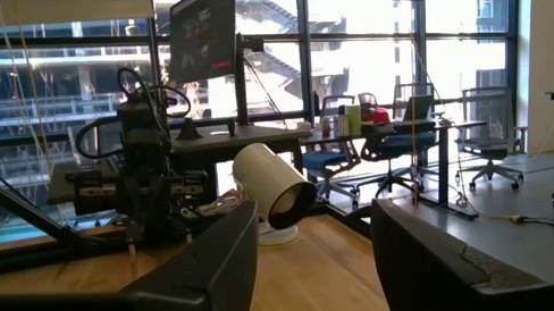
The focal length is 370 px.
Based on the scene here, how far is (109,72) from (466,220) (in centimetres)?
342.7

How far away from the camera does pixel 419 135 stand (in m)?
3.274

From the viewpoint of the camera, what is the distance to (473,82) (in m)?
4.687

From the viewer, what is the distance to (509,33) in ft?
15.728

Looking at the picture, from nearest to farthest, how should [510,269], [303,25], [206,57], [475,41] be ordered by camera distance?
[510,269] < [206,57] < [303,25] < [475,41]

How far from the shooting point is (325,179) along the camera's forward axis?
11.616 ft

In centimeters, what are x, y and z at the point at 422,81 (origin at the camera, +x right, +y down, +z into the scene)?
(175.9, -89.8, 440.0)

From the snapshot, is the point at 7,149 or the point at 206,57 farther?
the point at 7,149

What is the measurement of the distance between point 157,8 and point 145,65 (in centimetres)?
54.1

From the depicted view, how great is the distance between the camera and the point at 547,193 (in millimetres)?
3448

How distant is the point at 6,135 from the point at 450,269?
4002mm

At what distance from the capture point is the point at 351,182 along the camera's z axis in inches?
145.59

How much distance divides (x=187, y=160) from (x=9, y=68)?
3041 mm

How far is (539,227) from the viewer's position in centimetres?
277.1

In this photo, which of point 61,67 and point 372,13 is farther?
point 372,13

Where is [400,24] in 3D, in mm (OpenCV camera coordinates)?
(1446, -1540, 4274)

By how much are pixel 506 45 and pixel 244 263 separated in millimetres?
5822

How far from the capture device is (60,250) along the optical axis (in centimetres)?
68.8

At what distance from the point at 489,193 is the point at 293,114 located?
6.956ft

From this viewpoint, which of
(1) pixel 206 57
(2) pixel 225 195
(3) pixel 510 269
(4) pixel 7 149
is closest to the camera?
(3) pixel 510 269

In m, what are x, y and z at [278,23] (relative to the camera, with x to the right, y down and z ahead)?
(0.020, -1.382, 3.826)

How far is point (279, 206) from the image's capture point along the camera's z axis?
2.188 feet

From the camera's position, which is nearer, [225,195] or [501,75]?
[225,195]
